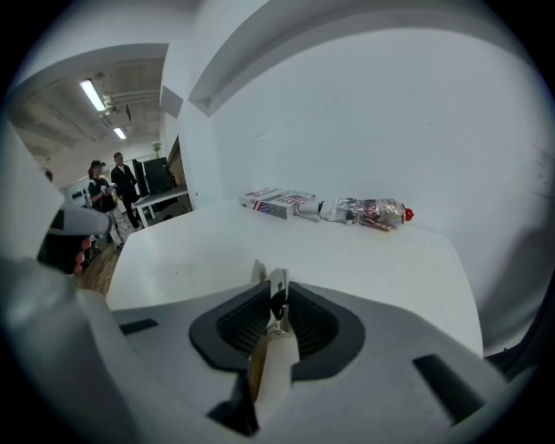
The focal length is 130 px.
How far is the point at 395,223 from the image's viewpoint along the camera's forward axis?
0.247 meters

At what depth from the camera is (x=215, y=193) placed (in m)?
1.019

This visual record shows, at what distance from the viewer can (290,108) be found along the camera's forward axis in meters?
0.392

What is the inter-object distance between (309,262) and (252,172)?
585mm

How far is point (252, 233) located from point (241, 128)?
2.003 feet

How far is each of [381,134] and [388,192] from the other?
156 mm

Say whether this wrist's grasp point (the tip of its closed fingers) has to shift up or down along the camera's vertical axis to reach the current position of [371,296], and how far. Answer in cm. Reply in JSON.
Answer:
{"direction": "down", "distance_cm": 4.7}

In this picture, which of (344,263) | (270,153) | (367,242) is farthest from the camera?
(270,153)

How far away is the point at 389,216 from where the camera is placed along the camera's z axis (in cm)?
24.8

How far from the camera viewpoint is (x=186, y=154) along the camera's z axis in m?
0.865

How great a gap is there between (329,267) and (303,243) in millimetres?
77

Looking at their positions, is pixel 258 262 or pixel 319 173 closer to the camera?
pixel 258 262

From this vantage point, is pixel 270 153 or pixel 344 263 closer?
pixel 344 263

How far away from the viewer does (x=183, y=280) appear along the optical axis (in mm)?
174

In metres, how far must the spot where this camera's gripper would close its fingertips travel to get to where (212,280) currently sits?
0.125

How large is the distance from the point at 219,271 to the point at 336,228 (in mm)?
266

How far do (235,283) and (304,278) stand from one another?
0.101 m

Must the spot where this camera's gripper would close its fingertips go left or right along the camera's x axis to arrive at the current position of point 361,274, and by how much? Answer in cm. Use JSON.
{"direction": "right", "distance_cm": 13.2}

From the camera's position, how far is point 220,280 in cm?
17.9

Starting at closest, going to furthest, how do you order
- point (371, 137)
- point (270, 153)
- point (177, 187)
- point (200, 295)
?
point (200, 295) → point (371, 137) → point (270, 153) → point (177, 187)

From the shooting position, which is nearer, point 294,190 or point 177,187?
point 294,190

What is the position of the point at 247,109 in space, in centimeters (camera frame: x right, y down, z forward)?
(-15.0, -54.0, 52.6)

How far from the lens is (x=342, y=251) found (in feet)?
0.726

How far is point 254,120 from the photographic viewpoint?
1.721 ft

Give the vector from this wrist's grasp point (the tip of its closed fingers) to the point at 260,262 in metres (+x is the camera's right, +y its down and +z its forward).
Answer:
(-0.022, 0.021, 0.106)

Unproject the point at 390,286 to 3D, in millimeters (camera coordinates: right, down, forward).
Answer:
(159, 96, 137)

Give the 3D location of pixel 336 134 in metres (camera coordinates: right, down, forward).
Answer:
(0.176, -0.251, 0.331)
